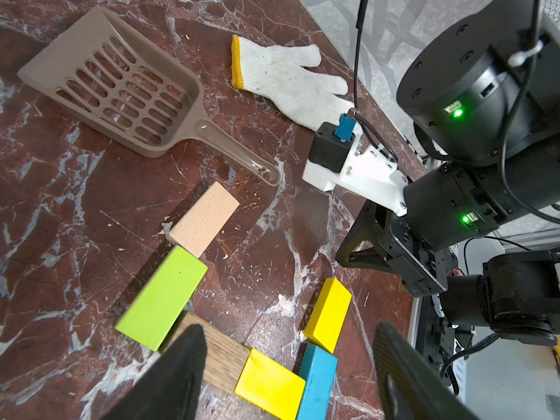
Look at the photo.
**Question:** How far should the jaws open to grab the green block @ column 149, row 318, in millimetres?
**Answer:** 30 mm.

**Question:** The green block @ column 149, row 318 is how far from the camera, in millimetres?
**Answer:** 170 mm.

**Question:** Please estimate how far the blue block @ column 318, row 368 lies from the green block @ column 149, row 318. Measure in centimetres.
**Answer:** 15.3 cm.

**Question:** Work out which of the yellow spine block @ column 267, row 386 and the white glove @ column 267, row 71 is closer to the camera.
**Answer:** The yellow spine block.

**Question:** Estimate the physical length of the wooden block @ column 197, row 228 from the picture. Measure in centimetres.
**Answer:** 5.7 cm.

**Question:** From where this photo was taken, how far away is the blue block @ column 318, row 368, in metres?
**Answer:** 0.231 m.

